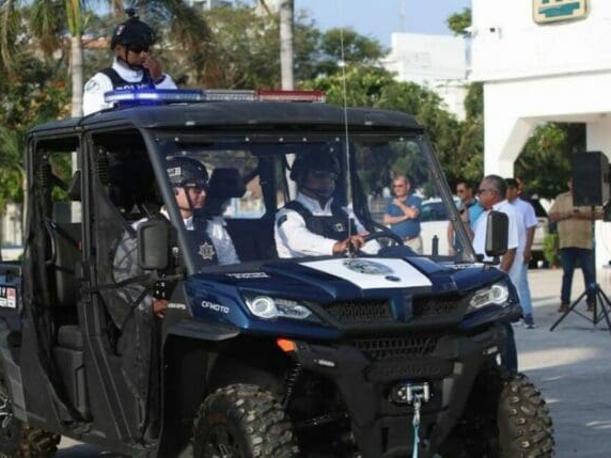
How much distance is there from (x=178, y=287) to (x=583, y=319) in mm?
13006

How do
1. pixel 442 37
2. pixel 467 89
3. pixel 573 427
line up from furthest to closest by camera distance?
pixel 442 37 > pixel 467 89 > pixel 573 427

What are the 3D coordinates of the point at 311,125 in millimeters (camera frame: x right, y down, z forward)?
(30, -527, 7852)

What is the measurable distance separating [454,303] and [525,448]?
2.54 feet

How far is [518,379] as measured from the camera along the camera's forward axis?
7.44m

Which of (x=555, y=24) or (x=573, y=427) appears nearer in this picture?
(x=573, y=427)

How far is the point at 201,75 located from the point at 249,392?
80.6 ft

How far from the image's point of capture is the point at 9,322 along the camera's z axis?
940 cm

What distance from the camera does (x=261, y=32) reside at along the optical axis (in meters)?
56.1

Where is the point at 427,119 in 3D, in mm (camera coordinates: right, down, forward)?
(3798, -3417, 47922)

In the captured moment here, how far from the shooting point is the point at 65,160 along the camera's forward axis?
11.6 metres

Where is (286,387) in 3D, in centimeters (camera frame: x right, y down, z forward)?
(-9, 73, 716)

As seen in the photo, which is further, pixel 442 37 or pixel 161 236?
pixel 442 37

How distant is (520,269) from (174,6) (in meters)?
14.2

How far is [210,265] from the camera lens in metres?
7.39

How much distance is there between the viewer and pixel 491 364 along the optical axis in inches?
292

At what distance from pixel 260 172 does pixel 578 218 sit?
488 inches

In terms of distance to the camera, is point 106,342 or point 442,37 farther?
point 442,37

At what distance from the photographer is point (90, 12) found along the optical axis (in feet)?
96.0

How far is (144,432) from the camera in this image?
301 inches

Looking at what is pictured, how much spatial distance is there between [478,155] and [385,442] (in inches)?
1571

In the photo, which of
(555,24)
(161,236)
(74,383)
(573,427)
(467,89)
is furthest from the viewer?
(467,89)

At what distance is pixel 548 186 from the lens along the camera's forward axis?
42.0 meters
